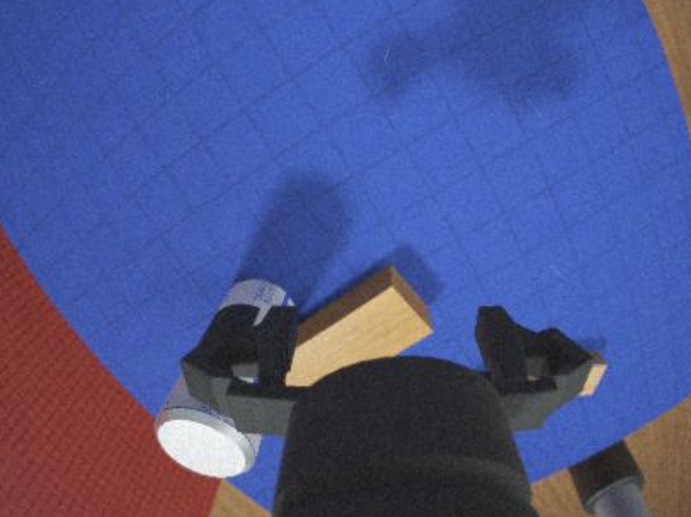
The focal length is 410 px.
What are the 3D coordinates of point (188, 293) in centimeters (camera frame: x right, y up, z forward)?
(-12.0, -2.9, 29.7)

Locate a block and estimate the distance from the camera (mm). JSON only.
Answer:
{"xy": [359, 327], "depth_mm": 261}

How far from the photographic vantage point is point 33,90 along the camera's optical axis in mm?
233

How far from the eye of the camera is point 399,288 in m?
0.256

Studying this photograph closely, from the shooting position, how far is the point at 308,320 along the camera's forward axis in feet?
0.969

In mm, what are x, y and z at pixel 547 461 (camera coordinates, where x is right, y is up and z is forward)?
(215, -228, 371)

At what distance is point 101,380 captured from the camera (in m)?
0.592

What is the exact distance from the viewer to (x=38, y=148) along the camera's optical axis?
253 mm

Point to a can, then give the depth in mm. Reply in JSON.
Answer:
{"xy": [199, 424], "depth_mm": 167}

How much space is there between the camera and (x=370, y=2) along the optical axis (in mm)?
202

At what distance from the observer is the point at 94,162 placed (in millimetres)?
256

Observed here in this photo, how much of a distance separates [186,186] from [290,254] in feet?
0.280

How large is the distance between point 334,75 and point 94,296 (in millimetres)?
271

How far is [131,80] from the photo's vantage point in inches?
9.01

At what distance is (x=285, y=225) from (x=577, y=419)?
335 mm
